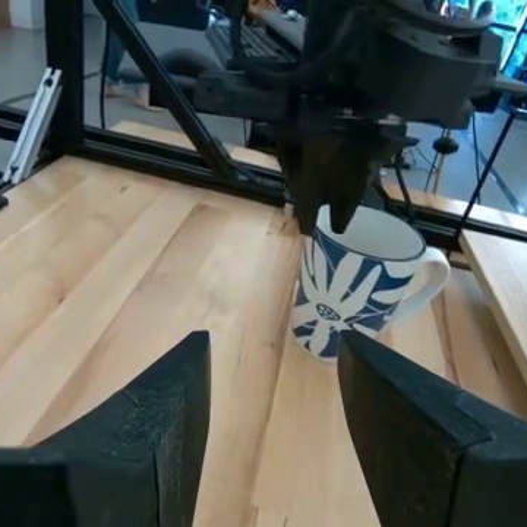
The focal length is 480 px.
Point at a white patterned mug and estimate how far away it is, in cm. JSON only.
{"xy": [360, 264], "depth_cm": 31.7}
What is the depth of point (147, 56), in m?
0.55
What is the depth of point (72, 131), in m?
0.62
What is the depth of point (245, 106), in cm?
24.5
